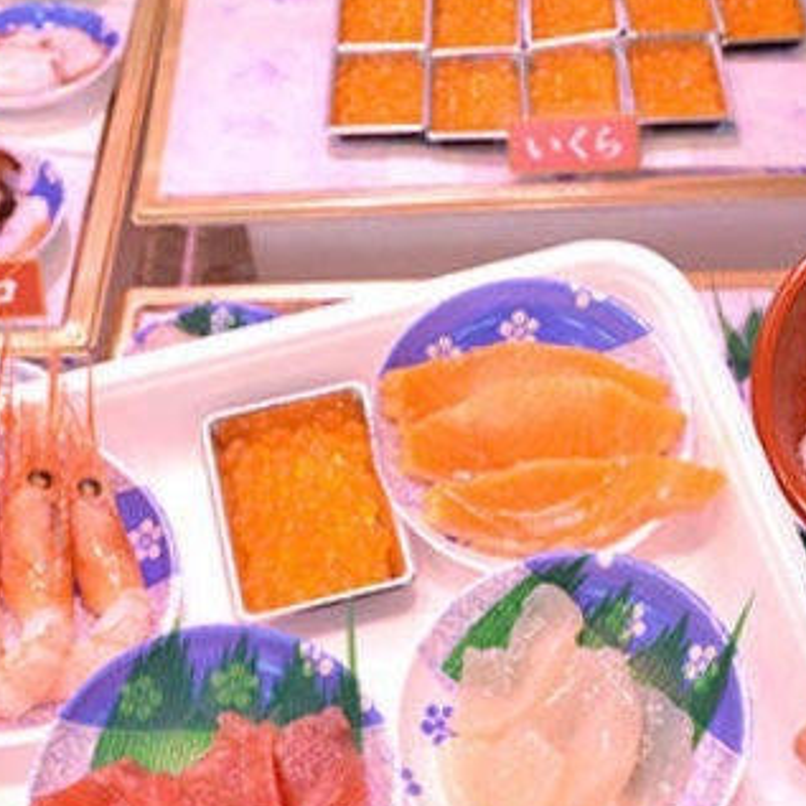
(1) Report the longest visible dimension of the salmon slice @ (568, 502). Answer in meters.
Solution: I'd guess 0.090 m.
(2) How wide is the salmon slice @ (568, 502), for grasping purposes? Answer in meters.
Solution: About 0.027 m across.
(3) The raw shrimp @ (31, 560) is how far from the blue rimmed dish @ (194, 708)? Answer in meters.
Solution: Just about 0.075 m.
